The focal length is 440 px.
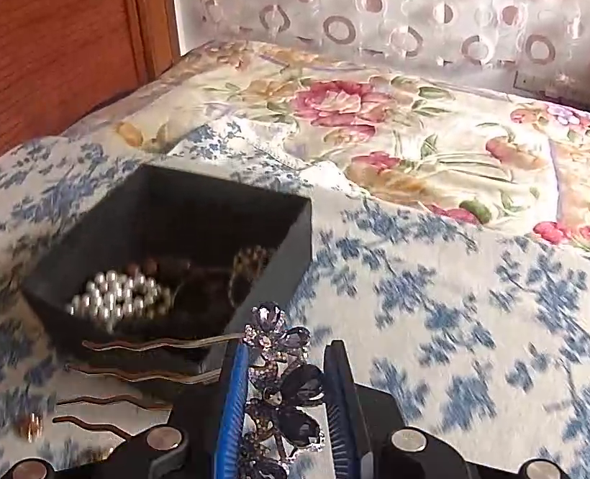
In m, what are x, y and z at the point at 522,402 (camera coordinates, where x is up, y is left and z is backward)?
(-0.090, -0.127, -0.212)

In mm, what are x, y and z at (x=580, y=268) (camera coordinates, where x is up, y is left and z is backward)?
(-21, -215, -283)

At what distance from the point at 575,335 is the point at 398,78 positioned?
1138 millimetres

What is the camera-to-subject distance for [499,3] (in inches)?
62.47

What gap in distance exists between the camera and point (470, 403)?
8.51 inches

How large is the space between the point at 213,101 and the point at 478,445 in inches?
43.83

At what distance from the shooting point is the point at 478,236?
314 mm

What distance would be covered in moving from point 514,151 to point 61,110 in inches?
46.34

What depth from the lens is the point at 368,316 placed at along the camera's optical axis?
0.867ft

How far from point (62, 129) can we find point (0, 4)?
0.408 m

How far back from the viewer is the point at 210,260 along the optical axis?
0.298 metres

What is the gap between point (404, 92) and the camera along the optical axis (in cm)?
118.8

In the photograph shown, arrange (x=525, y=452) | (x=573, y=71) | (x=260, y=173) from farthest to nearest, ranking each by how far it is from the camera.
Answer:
(x=573, y=71) > (x=260, y=173) > (x=525, y=452)

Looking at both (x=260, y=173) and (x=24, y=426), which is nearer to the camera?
(x=24, y=426)

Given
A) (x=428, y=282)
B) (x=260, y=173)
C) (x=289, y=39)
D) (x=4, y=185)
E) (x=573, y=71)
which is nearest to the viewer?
(x=428, y=282)

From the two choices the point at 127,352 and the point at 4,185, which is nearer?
the point at 127,352

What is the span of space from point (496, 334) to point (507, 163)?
0.793 metres

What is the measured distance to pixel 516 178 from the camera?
86.9cm

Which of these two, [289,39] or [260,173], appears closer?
[260,173]

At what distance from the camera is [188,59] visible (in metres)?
1.335

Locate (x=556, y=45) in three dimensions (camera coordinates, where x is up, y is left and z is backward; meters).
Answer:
(0.857, -1.157, -1.573)

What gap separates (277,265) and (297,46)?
6.895 feet

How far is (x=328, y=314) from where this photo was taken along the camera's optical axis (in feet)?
0.876
